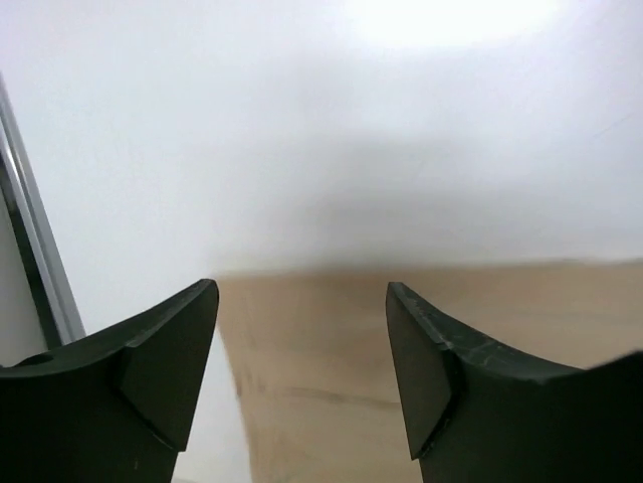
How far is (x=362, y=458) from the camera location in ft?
1.023

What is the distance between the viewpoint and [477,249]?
230 mm

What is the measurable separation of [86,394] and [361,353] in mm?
229

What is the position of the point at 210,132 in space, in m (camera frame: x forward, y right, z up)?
(0.255, -0.067, 0.073)

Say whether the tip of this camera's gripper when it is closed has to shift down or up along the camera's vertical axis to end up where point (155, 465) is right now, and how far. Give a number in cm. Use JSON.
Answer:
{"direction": "down", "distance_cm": 3.7}

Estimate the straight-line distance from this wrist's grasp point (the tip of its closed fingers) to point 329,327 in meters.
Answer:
0.136

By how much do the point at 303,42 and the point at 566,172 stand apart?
0.157 metres

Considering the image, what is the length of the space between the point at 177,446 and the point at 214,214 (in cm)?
18.6

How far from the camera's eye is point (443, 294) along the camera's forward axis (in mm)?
244

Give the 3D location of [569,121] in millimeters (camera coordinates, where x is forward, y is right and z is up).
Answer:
(195, 128, 62)

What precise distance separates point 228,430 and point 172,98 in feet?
0.904

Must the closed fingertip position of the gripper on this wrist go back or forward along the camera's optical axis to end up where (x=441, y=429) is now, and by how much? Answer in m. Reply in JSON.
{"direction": "back", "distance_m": 0.066}

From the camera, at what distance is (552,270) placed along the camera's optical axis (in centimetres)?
22.1

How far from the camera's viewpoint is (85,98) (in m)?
0.273

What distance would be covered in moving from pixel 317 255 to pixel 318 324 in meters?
0.053

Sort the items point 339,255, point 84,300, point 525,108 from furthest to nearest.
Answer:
1. point 84,300
2. point 339,255
3. point 525,108

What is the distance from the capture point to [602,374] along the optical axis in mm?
41

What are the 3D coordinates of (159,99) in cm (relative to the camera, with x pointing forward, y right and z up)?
(25.8, -10.2, 9.6)

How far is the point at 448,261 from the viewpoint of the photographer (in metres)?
0.237

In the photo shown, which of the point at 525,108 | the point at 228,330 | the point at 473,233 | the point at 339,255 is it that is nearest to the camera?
the point at 525,108

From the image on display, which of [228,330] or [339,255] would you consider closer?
[339,255]

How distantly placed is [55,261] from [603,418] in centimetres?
42.0

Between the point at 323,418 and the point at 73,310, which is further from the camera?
the point at 73,310

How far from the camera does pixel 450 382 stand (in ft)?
0.256

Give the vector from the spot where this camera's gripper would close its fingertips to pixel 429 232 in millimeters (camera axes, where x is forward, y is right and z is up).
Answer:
(86, 74, 24)

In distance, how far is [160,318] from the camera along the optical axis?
10.4 cm
